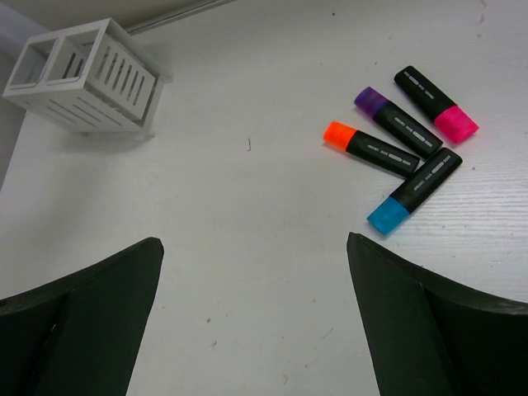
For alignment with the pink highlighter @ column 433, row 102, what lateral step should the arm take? right by 17.9 cm
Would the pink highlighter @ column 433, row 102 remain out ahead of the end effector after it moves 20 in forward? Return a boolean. false
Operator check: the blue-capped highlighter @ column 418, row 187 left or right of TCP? right
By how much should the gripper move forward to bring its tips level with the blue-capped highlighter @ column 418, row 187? 12.9 cm
